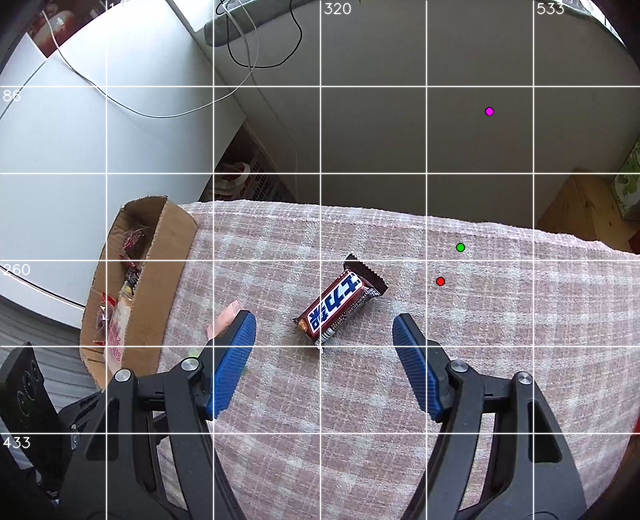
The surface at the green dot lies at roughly 7 inches from the camera.
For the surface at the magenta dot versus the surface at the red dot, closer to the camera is the surface at the red dot.
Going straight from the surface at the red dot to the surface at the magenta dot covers 18 inches.
